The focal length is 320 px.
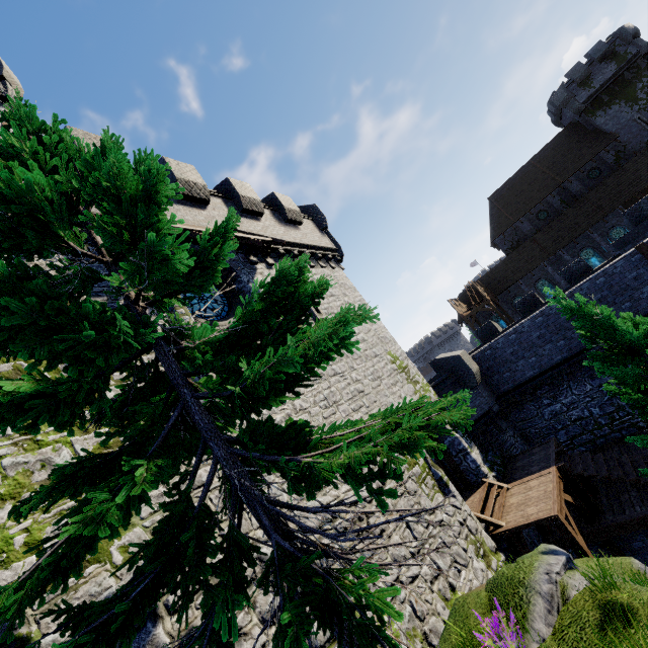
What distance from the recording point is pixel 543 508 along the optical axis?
1088 cm

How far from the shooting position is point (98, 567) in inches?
199

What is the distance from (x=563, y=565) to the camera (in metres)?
5.32

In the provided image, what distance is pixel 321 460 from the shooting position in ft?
10.2

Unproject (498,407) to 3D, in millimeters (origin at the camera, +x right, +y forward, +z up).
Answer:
(9063, 16812, -4334)

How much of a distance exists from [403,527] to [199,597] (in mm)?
5801

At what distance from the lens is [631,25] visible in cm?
3278

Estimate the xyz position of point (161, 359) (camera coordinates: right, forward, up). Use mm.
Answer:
(-2043, 4074, -452)

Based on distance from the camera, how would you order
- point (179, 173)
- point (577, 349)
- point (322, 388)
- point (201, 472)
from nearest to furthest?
point (201, 472) → point (322, 388) → point (179, 173) → point (577, 349)

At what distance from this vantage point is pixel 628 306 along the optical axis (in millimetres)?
14703

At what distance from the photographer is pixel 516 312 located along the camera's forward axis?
39031 millimetres

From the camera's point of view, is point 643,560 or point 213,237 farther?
point 643,560

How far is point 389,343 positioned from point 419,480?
6950mm

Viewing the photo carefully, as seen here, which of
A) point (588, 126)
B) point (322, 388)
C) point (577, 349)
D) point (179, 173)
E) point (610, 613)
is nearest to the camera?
point (610, 613)

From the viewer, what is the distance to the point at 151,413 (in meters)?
3.95

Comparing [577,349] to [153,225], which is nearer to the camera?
[153,225]

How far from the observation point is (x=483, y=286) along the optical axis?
38.6 metres

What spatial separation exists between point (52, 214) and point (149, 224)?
1199mm

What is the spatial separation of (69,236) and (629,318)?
1075 centimetres

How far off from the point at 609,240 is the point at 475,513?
1414 inches

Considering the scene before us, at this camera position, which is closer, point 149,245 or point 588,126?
point 149,245

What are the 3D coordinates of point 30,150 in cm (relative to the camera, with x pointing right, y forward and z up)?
(-392, 433, 232)

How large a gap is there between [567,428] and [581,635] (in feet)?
51.8
